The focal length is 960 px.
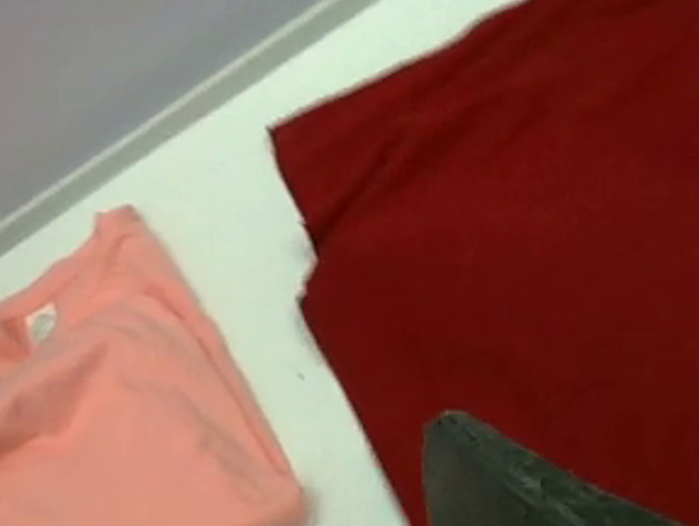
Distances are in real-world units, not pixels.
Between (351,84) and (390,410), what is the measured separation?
10.15 inches

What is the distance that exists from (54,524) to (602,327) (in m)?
0.336

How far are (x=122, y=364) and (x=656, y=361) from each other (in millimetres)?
309

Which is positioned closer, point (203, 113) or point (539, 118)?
point (539, 118)

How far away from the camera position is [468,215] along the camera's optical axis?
0.616 m

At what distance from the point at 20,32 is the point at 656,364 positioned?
46.4cm

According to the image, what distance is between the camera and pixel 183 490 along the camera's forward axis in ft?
1.764

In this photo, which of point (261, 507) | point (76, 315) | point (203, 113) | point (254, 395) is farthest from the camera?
point (203, 113)

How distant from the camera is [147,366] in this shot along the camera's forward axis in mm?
586

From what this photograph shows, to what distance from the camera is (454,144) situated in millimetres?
648

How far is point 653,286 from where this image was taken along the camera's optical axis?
0.559 metres

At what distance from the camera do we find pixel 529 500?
0.341 feet

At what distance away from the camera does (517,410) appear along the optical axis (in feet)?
1.787

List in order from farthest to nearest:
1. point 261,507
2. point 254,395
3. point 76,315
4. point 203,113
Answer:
point 203,113
point 76,315
point 254,395
point 261,507

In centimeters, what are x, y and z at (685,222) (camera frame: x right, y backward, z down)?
(18.6, -57.3, -2.1)

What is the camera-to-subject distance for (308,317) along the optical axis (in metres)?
0.615

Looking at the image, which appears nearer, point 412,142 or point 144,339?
point 144,339

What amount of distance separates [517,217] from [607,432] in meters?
0.146

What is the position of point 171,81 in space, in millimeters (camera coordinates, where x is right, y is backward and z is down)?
(-142, -752, -144)

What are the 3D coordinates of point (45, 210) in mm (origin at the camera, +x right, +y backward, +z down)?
(-246, -747, -43)

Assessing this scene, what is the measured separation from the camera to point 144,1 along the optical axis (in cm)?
68.7

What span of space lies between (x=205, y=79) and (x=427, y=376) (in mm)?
329
